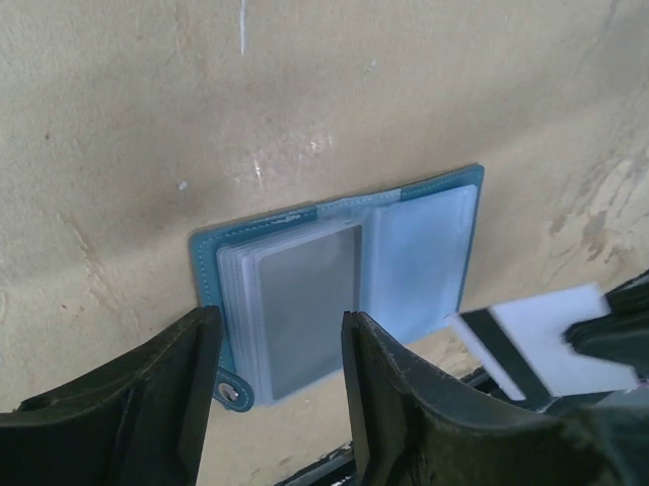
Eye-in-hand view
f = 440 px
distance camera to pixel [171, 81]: 14.7cm
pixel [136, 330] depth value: 18.2cm
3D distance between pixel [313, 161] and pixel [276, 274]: 5.1cm
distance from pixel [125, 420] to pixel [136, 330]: 12.6cm
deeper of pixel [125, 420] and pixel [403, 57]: Pixel [403, 57]
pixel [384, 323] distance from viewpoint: 24.2cm
